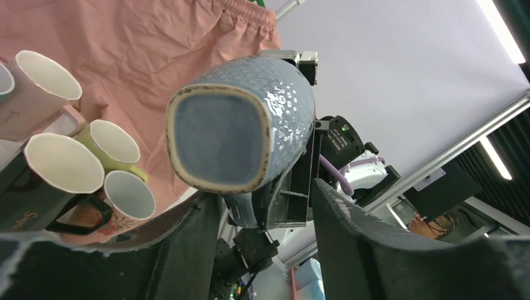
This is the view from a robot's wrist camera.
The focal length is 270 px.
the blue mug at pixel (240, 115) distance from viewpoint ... 3.7 inches.
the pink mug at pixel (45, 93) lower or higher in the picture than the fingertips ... Higher.
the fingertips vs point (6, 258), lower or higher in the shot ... Higher.
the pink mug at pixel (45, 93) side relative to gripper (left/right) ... Left.
